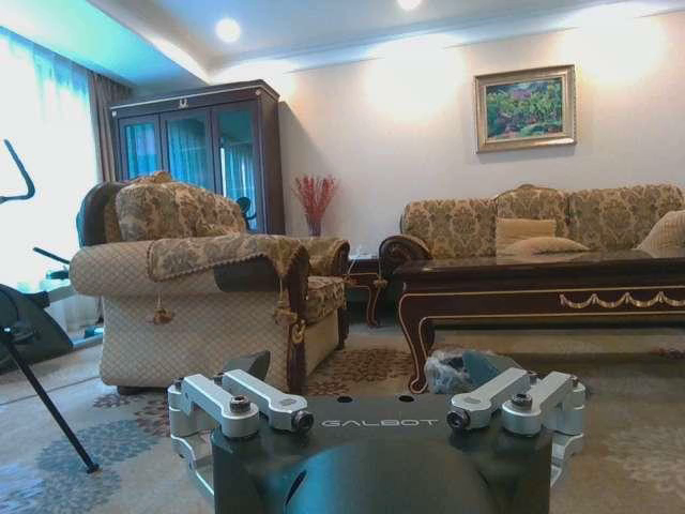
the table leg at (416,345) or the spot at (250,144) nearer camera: the table leg at (416,345)
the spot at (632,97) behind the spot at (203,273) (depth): 1.82 m
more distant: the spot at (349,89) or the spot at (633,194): the spot at (349,89)
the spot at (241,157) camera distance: 3.75 m
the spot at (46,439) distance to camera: 1.44 m
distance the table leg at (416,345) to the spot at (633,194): 2.50 m
